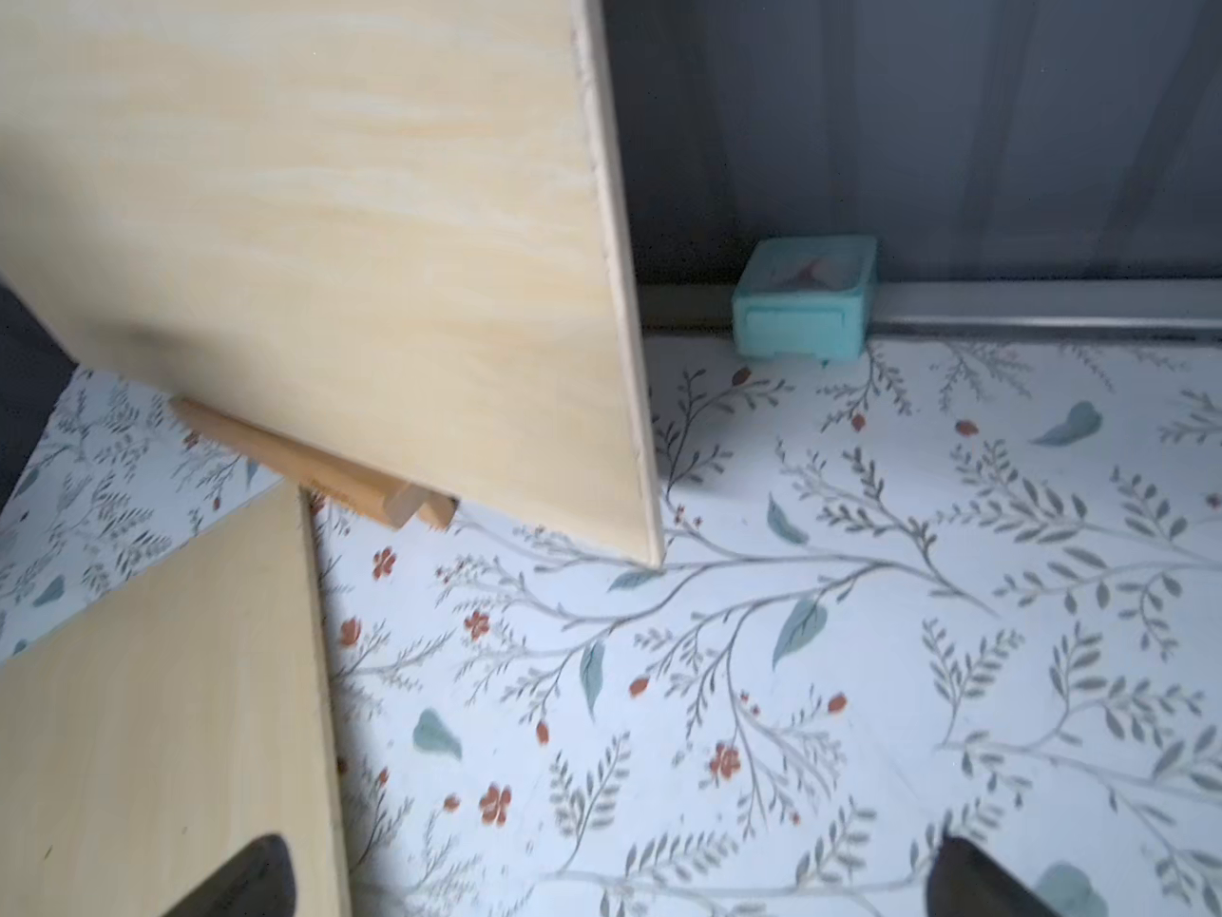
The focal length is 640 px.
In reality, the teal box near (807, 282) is six centimetres wide.
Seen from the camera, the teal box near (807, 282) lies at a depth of thirty centimetres.
